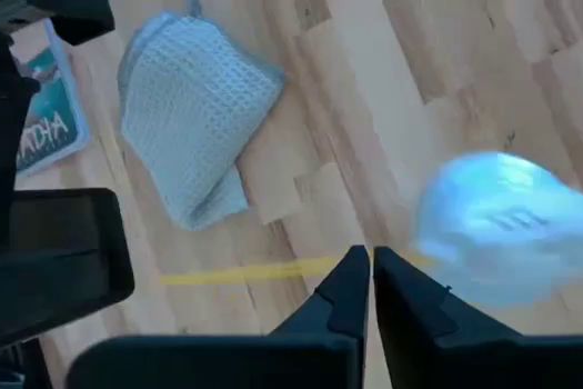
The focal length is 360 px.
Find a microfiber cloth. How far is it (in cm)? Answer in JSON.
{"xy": [200, 90], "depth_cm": 30.6}
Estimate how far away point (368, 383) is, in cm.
32.5
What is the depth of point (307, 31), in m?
0.332
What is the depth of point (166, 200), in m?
0.339
